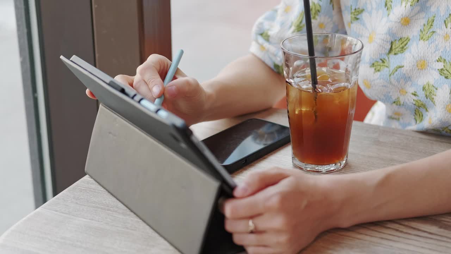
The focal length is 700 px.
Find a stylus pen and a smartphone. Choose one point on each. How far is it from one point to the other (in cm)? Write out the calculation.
Stylus pen: at (170, 75), depth ≈ 80.2 cm
Smartphone: at (246, 143), depth ≈ 79.3 cm
Difference across the image ≈ 11.6 cm
Depth difference = 80.2 - 79.3 = 0.9 cm
Total distance = √(difference across the image² + depth difference²) = √(11.6² + 0.9²) = 11.6 cm
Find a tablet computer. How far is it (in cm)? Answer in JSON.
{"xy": [149, 119], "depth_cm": 60.2}
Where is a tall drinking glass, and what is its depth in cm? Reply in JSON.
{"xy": [323, 101], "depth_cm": 72.2}
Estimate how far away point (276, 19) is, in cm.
96.6
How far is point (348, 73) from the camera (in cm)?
72.3
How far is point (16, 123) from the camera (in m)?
1.115
